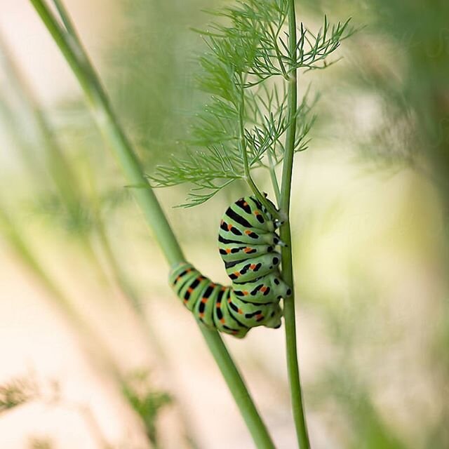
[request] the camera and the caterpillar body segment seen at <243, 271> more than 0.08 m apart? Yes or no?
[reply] Yes
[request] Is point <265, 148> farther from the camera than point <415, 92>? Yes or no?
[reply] No
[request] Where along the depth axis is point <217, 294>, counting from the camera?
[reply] Approximately 0.174 m
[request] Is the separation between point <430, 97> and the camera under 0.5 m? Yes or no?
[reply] Yes
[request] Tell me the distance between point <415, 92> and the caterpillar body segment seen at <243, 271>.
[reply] Approximately 0.098 m
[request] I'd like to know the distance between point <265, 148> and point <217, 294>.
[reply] Approximately 0.029 m
